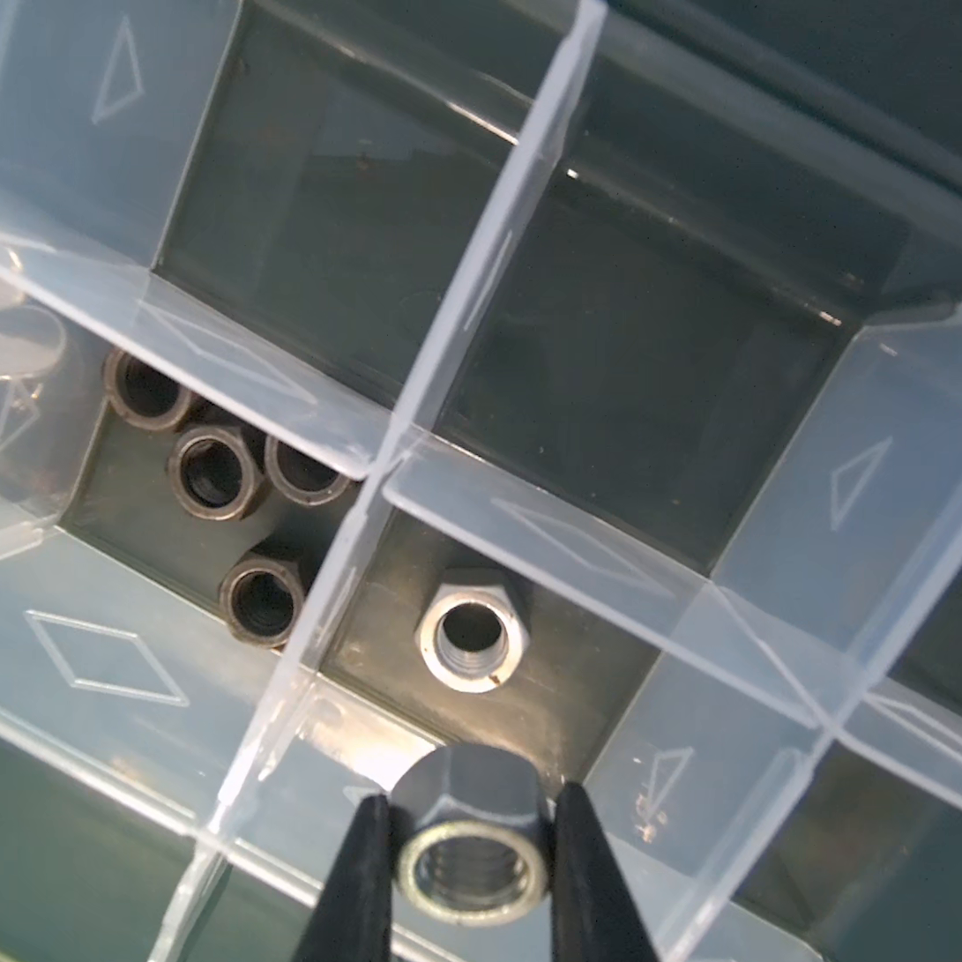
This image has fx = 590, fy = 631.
Operator: How far into the scene is the silver nut at pixel x=473, y=824, counting from the camera? No need to be exact.
Robot: Seen from the camera, the silver nut at pixel x=473, y=824 lies at a depth of 3 inches.
